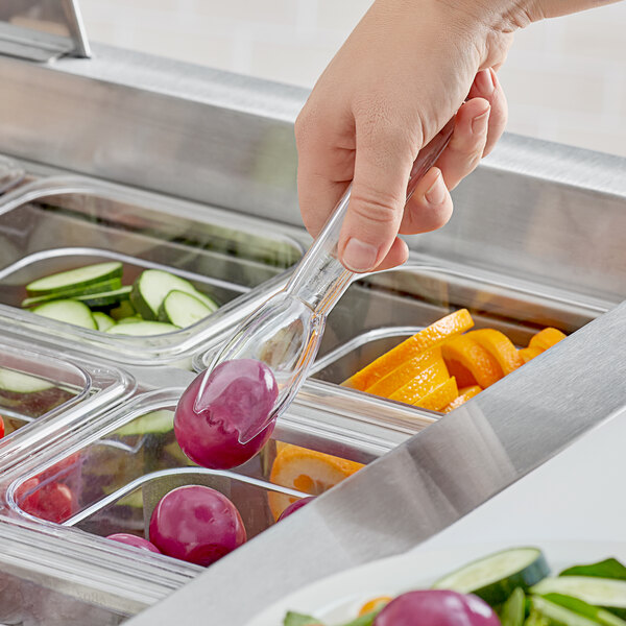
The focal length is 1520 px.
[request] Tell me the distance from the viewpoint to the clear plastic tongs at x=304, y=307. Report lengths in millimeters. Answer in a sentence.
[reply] The distance from the camera to the clear plastic tongs at x=304, y=307 comes out to 615mm.
